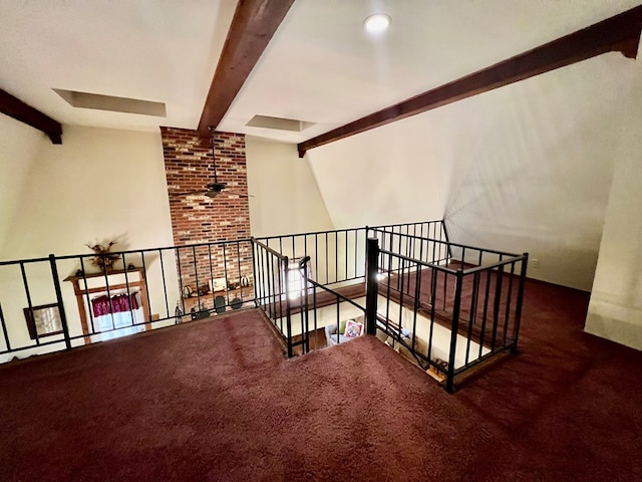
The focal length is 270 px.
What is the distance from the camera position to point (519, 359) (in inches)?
86.6

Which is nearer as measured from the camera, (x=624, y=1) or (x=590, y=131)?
(x=624, y=1)

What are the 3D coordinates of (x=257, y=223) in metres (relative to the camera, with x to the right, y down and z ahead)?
(-1.45, -0.40, 6.11)

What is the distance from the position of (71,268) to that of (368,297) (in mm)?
5613

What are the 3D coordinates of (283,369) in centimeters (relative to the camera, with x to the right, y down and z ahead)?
(-30, 101, 211)

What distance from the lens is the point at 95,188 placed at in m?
4.81

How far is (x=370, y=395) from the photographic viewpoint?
71.2 inches

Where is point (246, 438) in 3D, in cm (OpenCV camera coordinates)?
(-42, 112, 152)

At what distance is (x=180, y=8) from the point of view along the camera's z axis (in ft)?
5.55

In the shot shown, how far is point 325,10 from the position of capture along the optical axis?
167 cm

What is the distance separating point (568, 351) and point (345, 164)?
4.33 m

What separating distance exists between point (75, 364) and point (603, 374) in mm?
4155

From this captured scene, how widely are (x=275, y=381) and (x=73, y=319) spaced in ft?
17.7

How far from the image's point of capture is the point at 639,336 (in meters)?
2.18

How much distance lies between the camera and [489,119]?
283cm

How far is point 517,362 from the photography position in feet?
7.13

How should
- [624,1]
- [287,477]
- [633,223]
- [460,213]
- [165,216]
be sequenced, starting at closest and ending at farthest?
[287,477] < [624,1] < [633,223] < [460,213] < [165,216]

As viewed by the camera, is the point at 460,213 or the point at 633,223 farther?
the point at 460,213

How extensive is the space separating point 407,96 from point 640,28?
1.77 metres

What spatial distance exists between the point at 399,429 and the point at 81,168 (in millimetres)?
6074

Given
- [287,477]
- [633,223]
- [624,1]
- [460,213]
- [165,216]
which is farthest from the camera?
[165,216]

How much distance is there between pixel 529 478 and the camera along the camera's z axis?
1.27 meters

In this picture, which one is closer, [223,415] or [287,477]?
[287,477]
